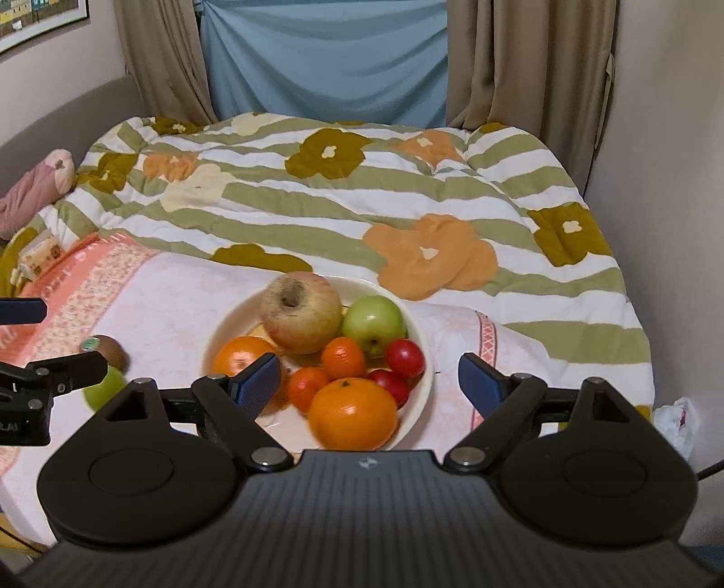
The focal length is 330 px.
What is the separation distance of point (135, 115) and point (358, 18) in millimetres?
1170

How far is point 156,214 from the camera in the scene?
850mm

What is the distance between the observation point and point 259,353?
0.252m

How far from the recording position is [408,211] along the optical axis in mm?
766

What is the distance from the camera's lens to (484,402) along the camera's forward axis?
0.361 ft

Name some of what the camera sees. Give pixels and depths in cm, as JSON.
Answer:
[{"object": "cream plate", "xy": [419, 335], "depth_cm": 28.4}, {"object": "big apple", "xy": [302, 312], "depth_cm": 26.7}, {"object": "kiwi", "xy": [109, 349], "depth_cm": 27.3}, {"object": "green apple", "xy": [374, 324], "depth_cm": 27.4}]

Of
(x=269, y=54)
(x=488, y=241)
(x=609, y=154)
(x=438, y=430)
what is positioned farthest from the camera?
(x=269, y=54)

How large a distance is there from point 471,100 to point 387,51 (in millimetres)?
460

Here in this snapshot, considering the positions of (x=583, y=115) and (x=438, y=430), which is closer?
(x=438, y=430)

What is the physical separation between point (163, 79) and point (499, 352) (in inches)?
69.99

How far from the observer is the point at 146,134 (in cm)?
112.0

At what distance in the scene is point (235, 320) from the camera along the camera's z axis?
1.013 feet

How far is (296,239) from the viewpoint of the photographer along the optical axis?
2.356 feet

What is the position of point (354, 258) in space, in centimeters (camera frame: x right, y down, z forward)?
(-2.4, -4.0, 66.9)

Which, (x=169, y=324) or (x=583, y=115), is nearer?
(x=169, y=324)

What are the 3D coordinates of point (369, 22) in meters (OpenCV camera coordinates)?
(0.013, -1.050, 1.102)

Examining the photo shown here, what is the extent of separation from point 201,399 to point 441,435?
0.224 m

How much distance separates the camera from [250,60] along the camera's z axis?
1278mm
